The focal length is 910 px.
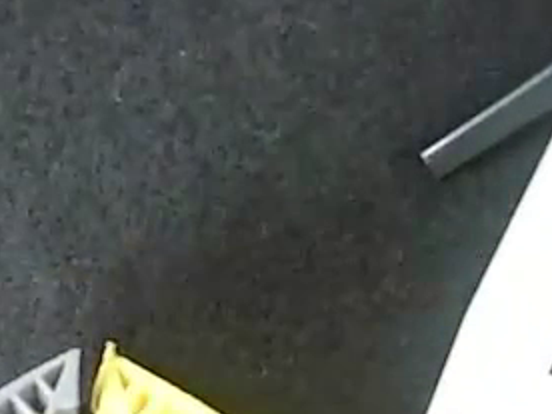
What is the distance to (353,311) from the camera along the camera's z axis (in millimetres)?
125

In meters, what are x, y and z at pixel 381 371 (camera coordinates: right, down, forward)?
(0.014, 0.022, 0.125)

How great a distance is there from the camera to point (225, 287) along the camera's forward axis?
0.127 m

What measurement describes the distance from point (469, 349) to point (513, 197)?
0.81 inches

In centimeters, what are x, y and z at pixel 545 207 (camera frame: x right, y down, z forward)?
(3.2, 0.0, 11.8)

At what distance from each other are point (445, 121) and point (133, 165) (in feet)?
0.140

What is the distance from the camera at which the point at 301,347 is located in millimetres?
126

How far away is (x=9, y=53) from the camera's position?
130mm

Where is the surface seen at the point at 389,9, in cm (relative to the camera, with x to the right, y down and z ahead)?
(1.5, -2.7, 12.8)

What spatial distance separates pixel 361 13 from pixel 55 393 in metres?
0.065

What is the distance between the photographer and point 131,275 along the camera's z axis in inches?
5.01

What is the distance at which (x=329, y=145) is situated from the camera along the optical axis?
127 millimetres

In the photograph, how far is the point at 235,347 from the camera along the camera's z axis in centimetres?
12.6

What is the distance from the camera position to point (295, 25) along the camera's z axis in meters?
0.128

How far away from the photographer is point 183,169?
12.8 cm

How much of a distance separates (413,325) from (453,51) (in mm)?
37

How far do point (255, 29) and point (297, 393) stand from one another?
5.1 centimetres
